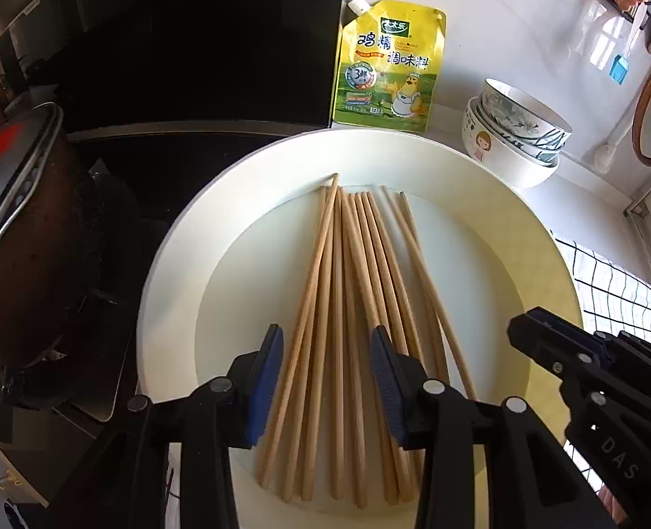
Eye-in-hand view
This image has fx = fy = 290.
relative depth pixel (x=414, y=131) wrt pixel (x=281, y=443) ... 7.5 inches
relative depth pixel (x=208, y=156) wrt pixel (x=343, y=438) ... 5.4 inches
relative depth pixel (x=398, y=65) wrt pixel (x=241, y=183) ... 3.5 inches
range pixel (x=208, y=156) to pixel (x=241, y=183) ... 5.7 inches
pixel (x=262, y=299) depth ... 7.6 inches
